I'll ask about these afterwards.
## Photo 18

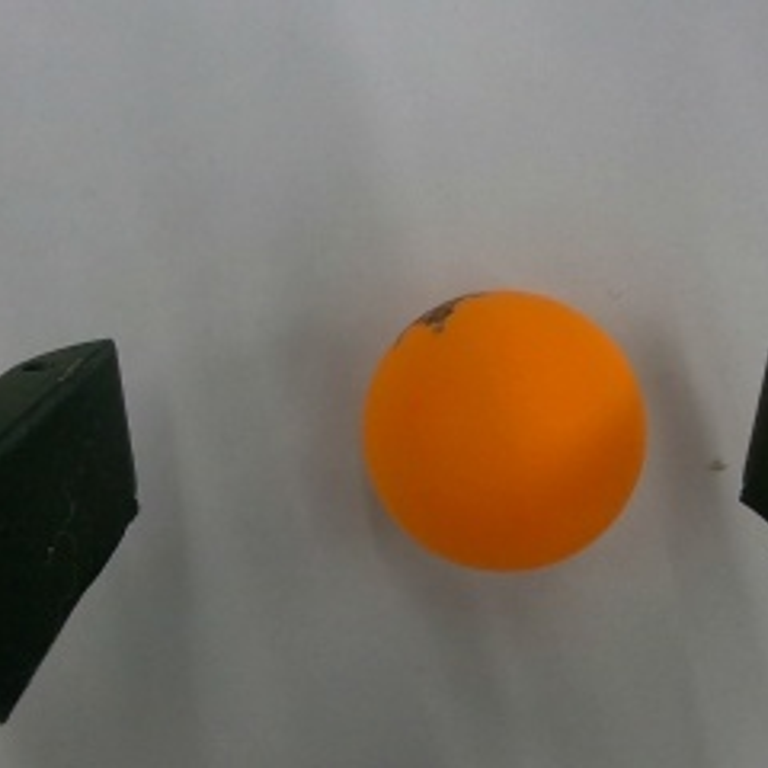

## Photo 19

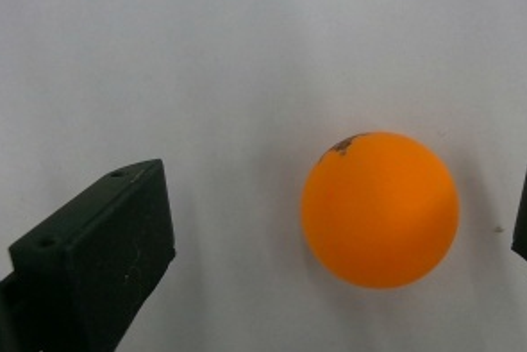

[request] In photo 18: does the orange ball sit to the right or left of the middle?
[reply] Right.
